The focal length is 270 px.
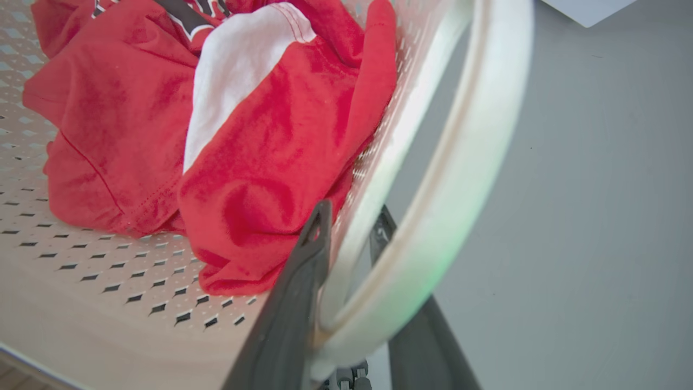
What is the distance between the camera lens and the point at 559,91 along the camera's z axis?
1.443 feet

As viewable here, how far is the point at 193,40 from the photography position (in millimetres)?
171

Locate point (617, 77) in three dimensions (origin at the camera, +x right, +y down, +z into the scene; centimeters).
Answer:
(48.5, -20.2, 44.3)

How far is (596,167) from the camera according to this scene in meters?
0.441

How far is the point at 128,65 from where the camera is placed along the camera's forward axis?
0.160m

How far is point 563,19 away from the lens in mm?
437

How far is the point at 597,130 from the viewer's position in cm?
44.3

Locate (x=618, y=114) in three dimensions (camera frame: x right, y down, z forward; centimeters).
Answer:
(48.4, -13.7, 44.5)

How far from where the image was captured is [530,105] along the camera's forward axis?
43.7 centimetres

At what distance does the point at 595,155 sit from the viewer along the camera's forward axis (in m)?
0.442

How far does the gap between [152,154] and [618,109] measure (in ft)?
2.221

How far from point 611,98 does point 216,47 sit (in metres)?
0.622

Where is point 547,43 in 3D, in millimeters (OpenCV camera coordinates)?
(348, -252, 438)

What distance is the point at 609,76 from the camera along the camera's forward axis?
443 millimetres
